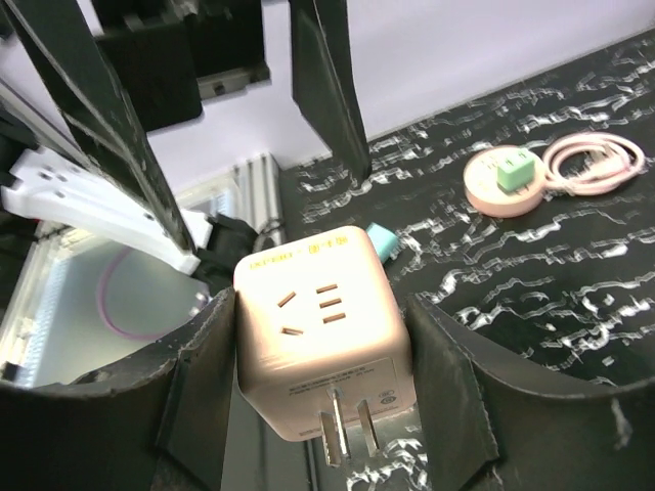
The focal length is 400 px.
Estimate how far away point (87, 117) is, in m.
0.161
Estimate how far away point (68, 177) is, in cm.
41.6
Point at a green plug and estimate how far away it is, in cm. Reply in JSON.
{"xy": [515, 176], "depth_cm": 48.2}
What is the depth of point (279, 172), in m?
0.767
